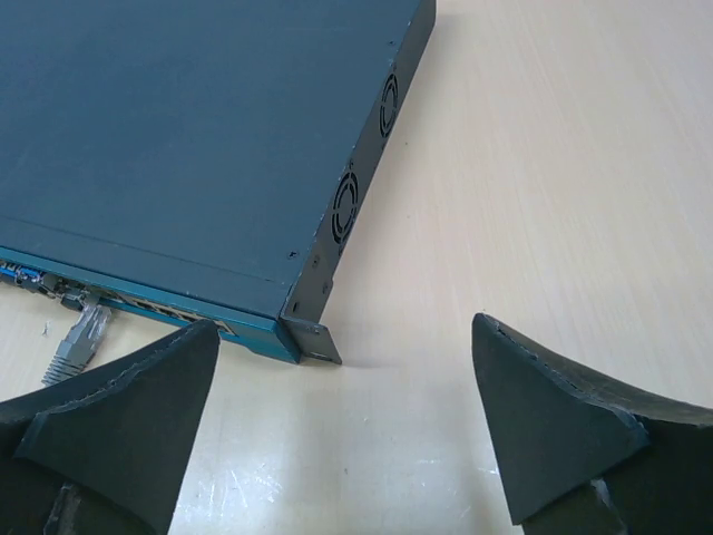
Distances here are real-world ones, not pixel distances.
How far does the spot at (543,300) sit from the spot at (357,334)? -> About 9.2 centimetres.
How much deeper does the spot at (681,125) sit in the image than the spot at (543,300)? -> About 5.1 centimetres.
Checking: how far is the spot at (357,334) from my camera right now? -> About 21.4 centimetres.
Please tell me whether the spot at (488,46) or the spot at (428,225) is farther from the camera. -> The spot at (488,46).
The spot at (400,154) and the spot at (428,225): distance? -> About 5.9 centimetres.
